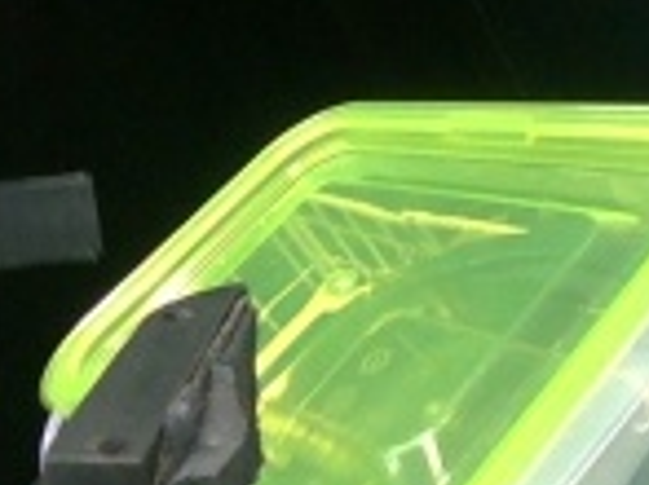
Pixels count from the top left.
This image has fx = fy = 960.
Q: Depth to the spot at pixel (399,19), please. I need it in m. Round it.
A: I'd say 1.5 metres.
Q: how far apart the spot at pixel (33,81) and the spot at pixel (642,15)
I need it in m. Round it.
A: It comes to 0.8 metres.
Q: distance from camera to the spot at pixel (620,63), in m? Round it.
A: Approximately 1.4 metres.
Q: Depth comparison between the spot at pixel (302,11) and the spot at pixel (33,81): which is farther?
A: The farther one is the spot at pixel (302,11).
